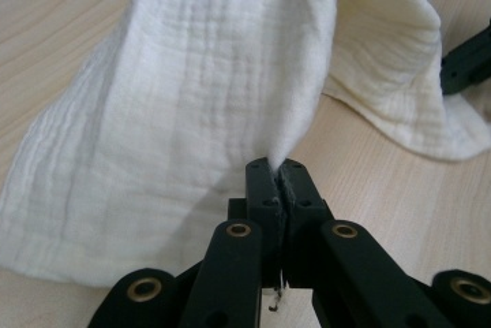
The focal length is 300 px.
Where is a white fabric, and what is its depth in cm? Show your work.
Position in the image: (183, 123)
Opposite edges: (0, 197), (440, 24)
Size in pixels = √((440 − 0)² + (197 − 24)²) = 473 px
True size ≈ 23.5 cm
Depth = focal length × true size ÷ size in pixels = 300 × 23.5 ÷ 473 = 14.9 cm
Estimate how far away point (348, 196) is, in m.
0.16
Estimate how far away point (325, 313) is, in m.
0.07
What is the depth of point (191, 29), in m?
0.16
